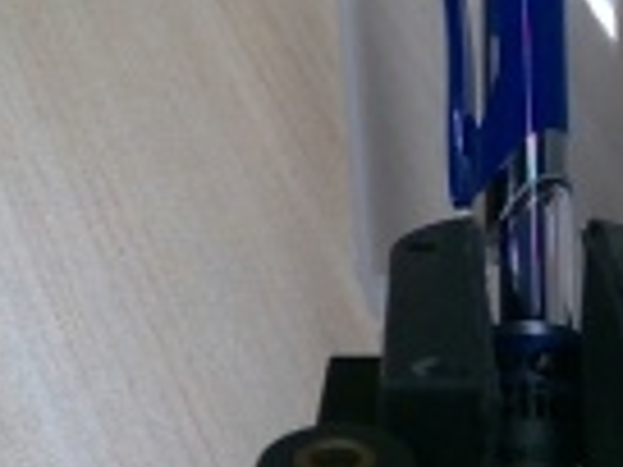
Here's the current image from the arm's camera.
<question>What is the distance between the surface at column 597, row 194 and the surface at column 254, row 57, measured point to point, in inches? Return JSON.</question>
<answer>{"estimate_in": 2.2}</answer>
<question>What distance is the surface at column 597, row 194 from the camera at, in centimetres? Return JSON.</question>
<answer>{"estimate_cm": 14.4}</answer>
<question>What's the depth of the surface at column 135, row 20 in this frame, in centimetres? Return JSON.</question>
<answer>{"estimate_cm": 15.8}</answer>
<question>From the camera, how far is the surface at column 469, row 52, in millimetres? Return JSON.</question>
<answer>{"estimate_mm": 109}</answer>
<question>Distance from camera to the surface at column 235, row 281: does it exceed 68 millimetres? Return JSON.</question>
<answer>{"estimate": true}</answer>
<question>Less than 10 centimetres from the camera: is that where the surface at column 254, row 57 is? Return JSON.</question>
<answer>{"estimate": false}</answer>
